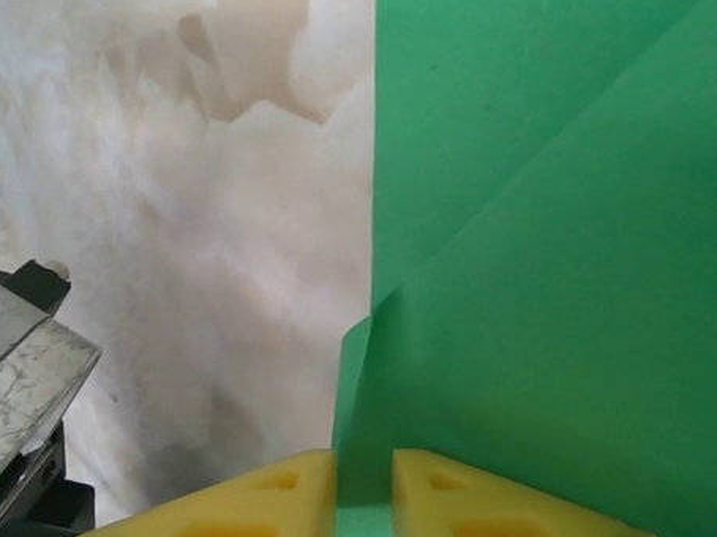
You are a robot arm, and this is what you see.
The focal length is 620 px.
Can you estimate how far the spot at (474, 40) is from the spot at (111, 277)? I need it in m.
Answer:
0.130 m
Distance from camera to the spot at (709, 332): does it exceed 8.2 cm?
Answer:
No
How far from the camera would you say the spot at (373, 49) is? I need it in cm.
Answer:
8.5 cm
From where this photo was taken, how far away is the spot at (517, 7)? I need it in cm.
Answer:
6.9 cm
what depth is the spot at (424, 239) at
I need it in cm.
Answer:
8.7 cm
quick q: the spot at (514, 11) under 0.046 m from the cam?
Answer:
No
